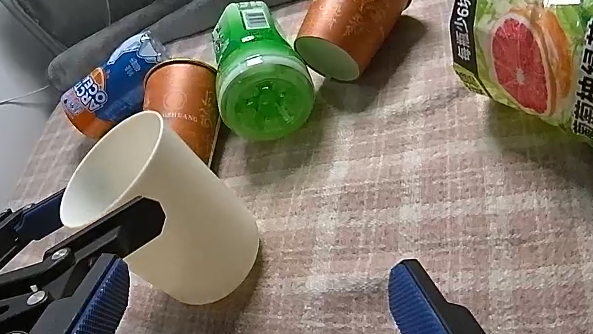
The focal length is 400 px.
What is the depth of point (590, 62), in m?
0.116
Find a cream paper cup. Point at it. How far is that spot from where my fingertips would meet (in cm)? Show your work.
Where the fingertips would meet: pixel (259, 267), depth ≈ 12.9 cm
Cream paper cup: pixel (168, 228), depth ≈ 18.0 cm
Ahead = object depth - fingertip depth = 18.0 - 12.9 = 5.1 cm
Right of the fingertips ≈ -4.1 cm
Down from the fingertips ≈ -0.4 cm
Total distance = sqrt(ahead^2 + right^2 + down^2) = sqrt(5.1^2 + (-4.1)^2 + (-0.4)^2) = 6.6 cm
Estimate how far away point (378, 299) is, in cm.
17.9
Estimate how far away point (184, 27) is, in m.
0.466
